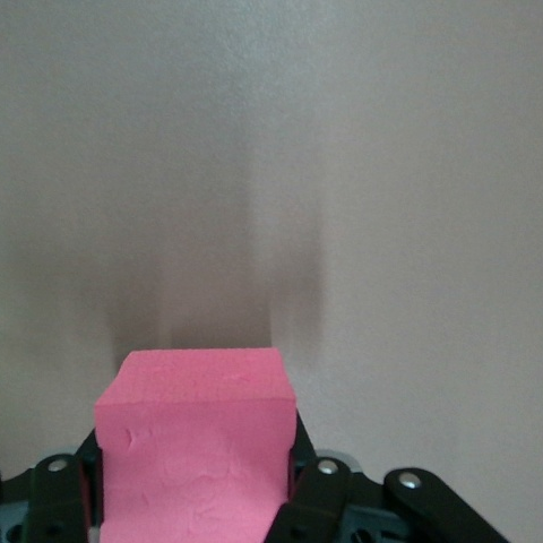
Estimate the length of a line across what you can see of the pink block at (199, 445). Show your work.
Physical size ≈ 5.4 cm
Endpoints: (100, 445), (291, 445)
Size in the image = 291 − 100 = 191 px
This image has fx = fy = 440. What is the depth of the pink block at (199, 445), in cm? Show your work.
Distance from the camera = focal length × physical size ÷ size in the image = 440 × 5.4 ÷ 191 = 12.4 cm
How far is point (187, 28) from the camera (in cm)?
18.0
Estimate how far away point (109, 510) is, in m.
0.124
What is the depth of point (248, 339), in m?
0.190
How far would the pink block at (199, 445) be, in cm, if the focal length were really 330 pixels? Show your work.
Distance from the camera = focal length × physical size ÷ size in the image = 330 × 5.4 ÷ 191 = 9.3 cm
